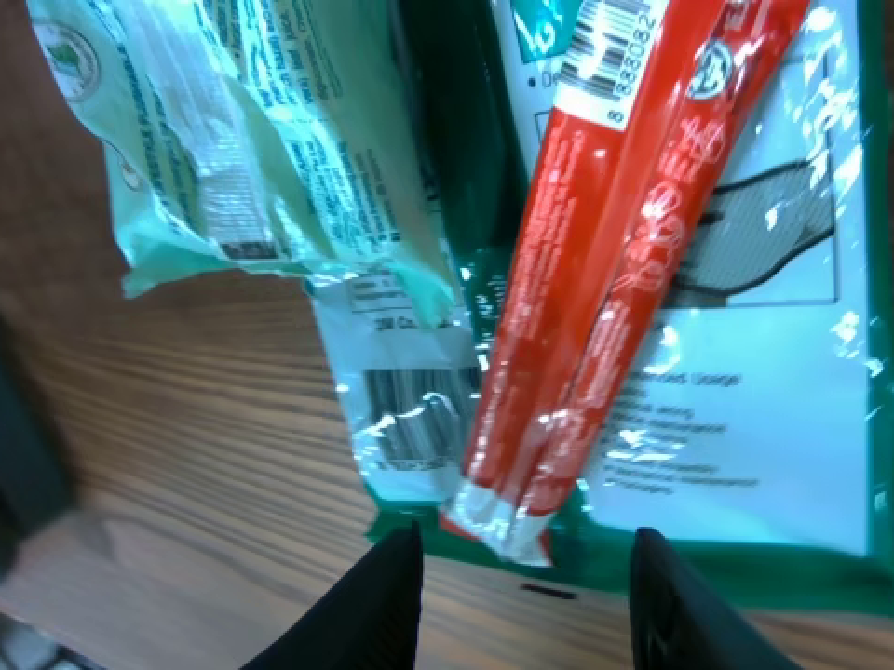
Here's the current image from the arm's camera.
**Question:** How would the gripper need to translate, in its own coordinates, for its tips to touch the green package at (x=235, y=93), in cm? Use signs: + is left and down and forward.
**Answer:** +4.7, -6.6, +3.3

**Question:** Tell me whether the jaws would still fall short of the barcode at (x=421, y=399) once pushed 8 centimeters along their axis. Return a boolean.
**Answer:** false

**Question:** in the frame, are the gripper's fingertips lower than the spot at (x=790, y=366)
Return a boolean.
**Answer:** true

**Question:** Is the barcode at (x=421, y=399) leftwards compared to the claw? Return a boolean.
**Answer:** true

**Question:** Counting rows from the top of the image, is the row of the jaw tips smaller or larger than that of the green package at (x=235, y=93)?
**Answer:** larger

